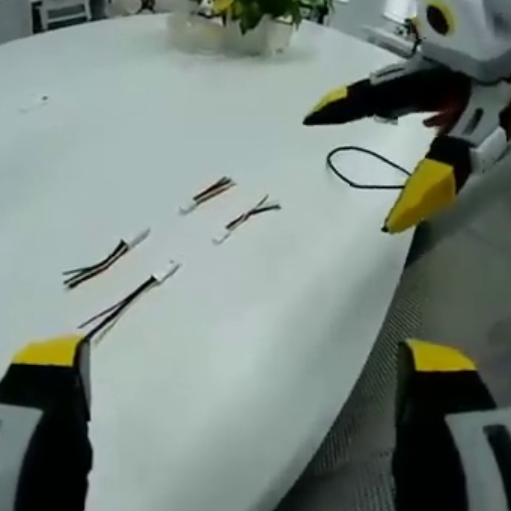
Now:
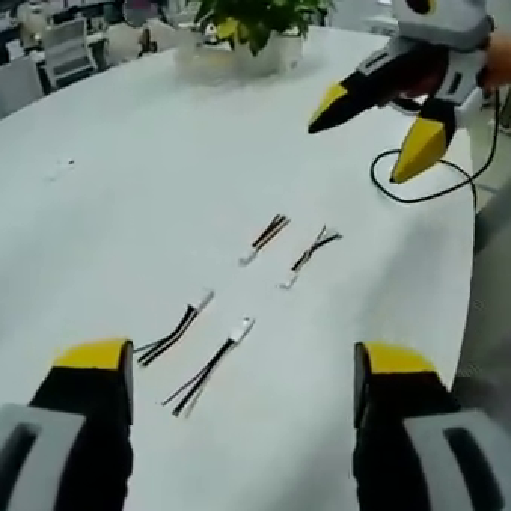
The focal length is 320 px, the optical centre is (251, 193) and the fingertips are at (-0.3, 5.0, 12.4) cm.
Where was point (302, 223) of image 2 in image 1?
[245, 189]
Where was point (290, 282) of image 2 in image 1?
[221, 238]
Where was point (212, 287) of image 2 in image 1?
[148, 228]
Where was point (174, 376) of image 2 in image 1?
[92, 302]
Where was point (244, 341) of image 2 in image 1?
[167, 282]
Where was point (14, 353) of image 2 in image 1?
out of view
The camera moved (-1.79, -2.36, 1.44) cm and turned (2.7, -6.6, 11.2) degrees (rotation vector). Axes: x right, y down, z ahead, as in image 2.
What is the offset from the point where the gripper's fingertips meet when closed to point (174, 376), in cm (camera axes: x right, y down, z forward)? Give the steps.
Match in image 1: (92, 302)
Lens distortion: too large to triangulate
Depth ≈ 21.0 cm
Right of the camera ≈ -5.9 cm
Down from the camera ≈ 14.0 cm
Offset = (right, down, depth) − fingertips = (-5.9, 14.0, 21.0) − (-0.3, 5.0, 12.4) = (-5.6, 9.0, 8.6) cm
Is that point where the fingertips would close? no
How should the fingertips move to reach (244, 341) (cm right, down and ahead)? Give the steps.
Match in image 1: (167, 282)
Lens distortion: too large to triangulate
Depth ≈ 23.5 cm
Right of the camera ≈ -0.5 cm
Down from the camera ≈ 11.8 cm
Offset = (right, down, depth) − fingertips = (-0.5, 11.8, 23.5) − (-0.3, 5.0, 12.4) = (-0.2, 6.8, 11.1) cm
Is that point where the fingertips would close? no
